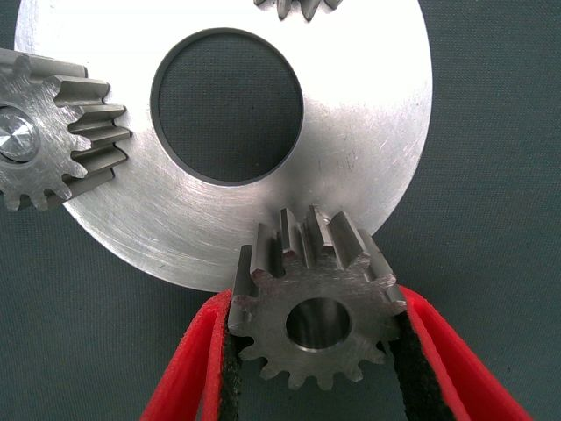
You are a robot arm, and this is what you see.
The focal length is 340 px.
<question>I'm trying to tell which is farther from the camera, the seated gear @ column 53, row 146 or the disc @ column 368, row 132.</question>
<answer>The disc is deeper.</answer>
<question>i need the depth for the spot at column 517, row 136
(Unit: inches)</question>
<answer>The camera is 4.8 in from the spot at column 517, row 136.</answer>
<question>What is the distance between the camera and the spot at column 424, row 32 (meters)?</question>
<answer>Roughly 0.105 m.</answer>
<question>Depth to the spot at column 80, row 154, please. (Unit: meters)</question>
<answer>Somewhere near 0.090 m.</answer>
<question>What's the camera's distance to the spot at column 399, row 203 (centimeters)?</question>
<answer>About 12.9 cm from the camera.</answer>
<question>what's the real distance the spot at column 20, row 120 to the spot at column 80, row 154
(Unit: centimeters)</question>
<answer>Looks like 1.5 cm.</answer>
